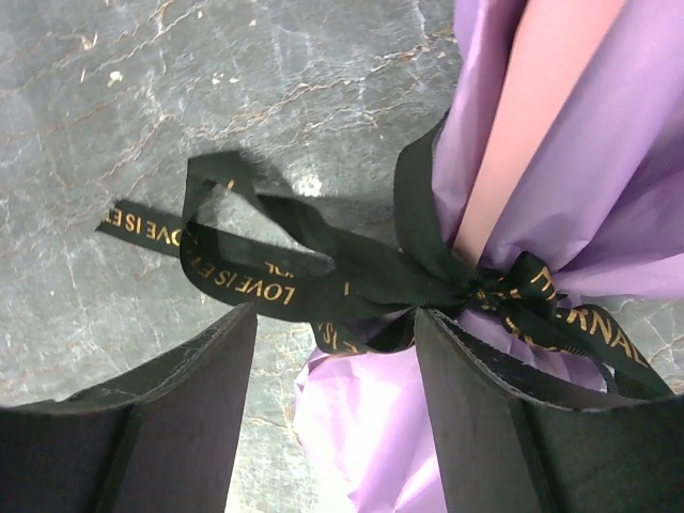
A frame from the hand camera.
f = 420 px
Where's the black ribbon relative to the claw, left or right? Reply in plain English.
The answer is right.
